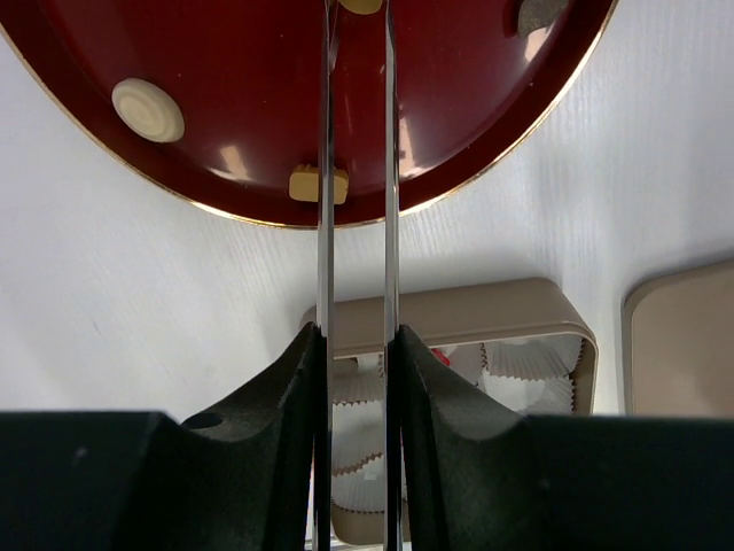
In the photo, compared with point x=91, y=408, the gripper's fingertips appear higher.
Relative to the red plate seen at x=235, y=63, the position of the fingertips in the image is lower.
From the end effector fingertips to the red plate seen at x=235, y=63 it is 17 cm.
